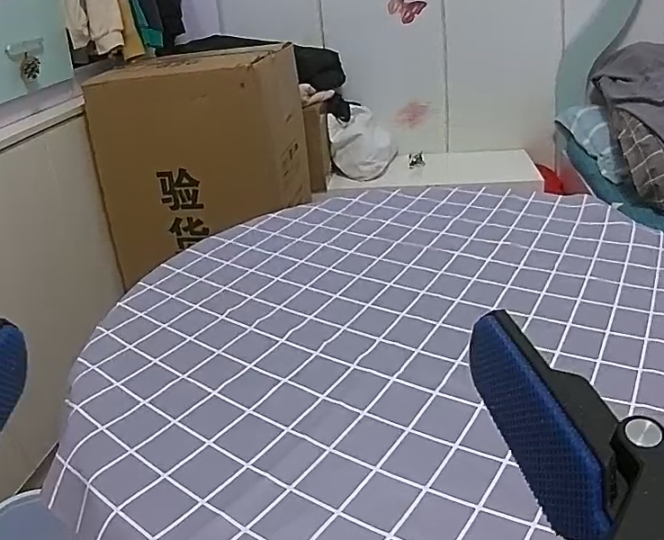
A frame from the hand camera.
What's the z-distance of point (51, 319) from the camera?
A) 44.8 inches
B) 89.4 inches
A

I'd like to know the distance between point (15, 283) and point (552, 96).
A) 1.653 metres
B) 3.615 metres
A

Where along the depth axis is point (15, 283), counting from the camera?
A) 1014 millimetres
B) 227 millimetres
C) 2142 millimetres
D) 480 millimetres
A

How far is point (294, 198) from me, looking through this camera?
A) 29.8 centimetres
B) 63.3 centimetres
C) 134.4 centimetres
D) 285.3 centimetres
C

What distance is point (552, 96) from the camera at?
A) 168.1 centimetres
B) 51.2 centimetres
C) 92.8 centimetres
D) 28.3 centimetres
A

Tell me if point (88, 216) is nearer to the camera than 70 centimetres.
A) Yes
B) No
B

